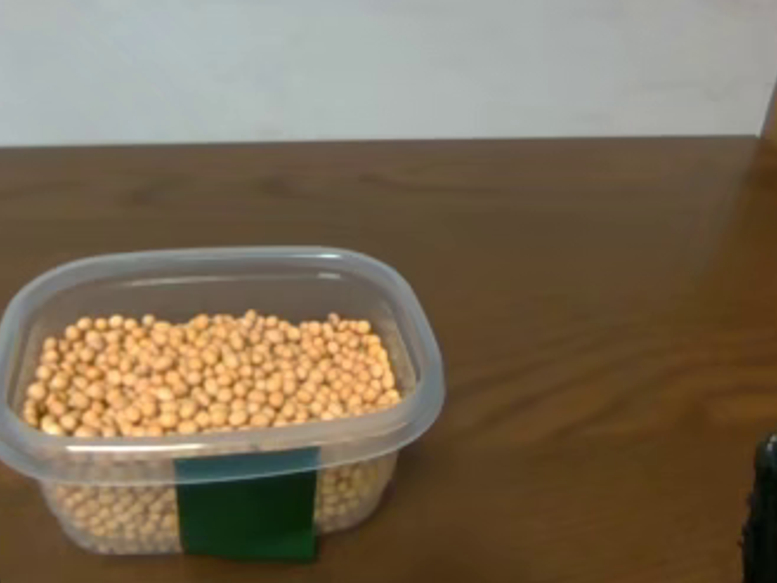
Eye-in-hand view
Measure how far the green label is from the gripper's fingertips.

~6.9 inches

